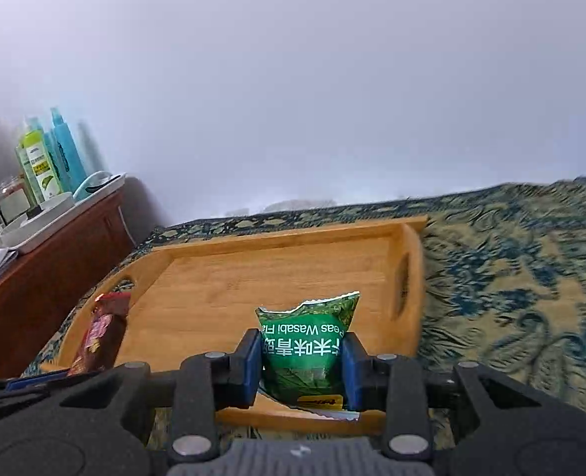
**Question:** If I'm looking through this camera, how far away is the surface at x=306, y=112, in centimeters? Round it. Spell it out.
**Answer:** Fifty-seven centimetres.

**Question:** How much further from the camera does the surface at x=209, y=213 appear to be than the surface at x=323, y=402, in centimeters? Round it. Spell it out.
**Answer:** Fifty-nine centimetres.

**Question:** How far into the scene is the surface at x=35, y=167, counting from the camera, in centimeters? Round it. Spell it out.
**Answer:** Sixty-one centimetres.

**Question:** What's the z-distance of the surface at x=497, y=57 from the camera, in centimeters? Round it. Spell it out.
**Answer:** Forty-four centimetres.

